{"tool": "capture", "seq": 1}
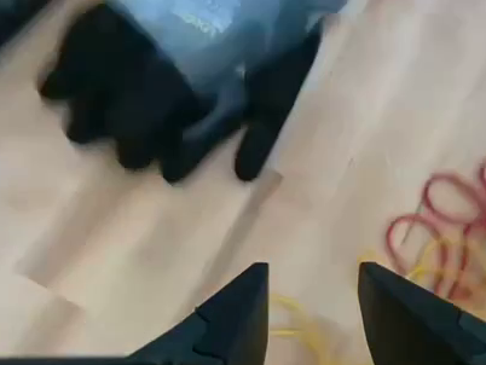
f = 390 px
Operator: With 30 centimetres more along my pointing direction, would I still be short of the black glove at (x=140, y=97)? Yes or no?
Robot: No.
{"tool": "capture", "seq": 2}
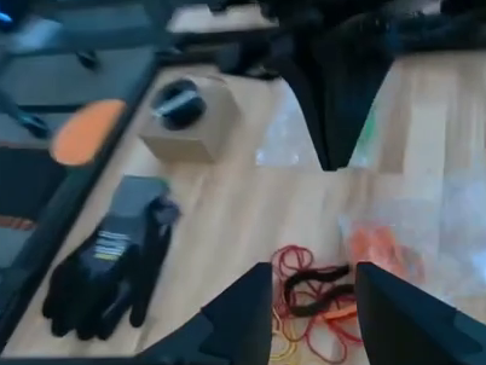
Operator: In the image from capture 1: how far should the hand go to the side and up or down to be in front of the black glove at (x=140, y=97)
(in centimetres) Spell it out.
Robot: Nine centimetres left / four centimetres up.
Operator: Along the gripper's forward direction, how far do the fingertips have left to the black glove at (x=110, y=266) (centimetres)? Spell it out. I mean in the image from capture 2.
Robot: Thirty-four centimetres.
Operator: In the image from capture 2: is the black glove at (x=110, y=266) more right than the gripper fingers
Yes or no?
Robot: No.
